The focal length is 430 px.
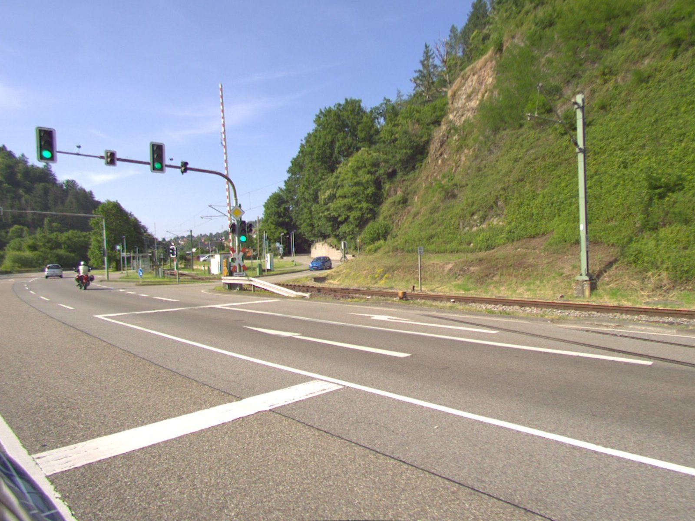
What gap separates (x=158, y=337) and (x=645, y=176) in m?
19.9

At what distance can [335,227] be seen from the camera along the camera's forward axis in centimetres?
7588

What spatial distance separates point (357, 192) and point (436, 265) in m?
44.1

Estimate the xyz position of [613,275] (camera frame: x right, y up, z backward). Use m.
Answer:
(10.53, -0.58, -16.84)

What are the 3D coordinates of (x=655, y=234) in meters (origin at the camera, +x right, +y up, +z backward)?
(12.50, 1.01, -17.27)

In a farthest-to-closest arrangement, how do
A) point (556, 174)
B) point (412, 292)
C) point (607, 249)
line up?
1. point (556, 174)
2. point (412, 292)
3. point (607, 249)

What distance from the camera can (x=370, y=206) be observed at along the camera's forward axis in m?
69.1

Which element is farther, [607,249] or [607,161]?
[607,161]

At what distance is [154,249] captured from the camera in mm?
50128

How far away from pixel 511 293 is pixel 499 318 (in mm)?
7612

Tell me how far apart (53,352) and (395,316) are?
8819 millimetres

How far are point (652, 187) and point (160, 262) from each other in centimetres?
5802

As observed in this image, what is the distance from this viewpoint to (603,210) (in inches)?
804

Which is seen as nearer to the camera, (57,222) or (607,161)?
(607,161)

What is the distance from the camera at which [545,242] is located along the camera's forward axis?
888 inches

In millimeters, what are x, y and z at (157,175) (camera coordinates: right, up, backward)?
(-8772, 3857, -20315)

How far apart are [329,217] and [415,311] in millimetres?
61099

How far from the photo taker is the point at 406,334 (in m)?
9.98

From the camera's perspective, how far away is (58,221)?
3916 centimetres

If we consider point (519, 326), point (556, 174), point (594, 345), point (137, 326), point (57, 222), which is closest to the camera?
point (594, 345)

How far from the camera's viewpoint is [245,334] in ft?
34.1

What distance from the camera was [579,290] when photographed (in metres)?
16.6
